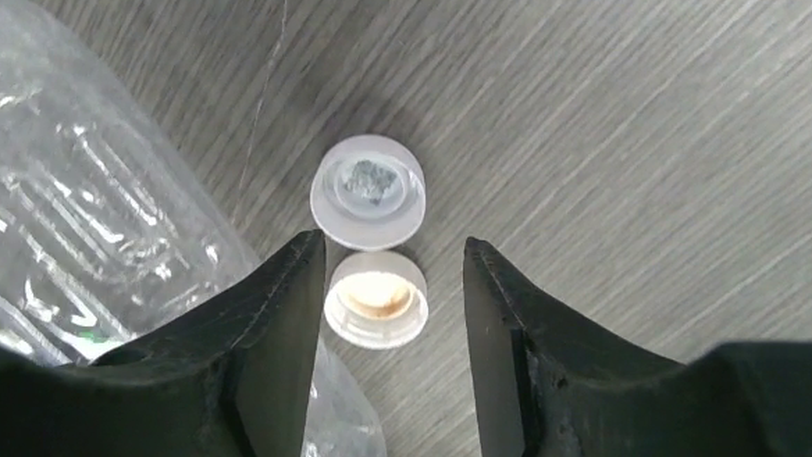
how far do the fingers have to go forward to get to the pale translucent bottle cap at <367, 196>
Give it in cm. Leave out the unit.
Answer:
1.9
